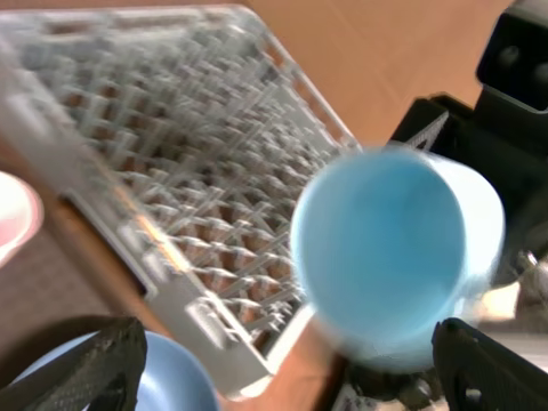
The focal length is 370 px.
The along-axis distance from the fingertips to the blue plate @ (x=177, y=388) works out to 0.19 m.
In the wrist camera view, aligning the jaws with the blue plate @ (x=177, y=388) takes a move of 0.12 m to the left and 0.27 m down.
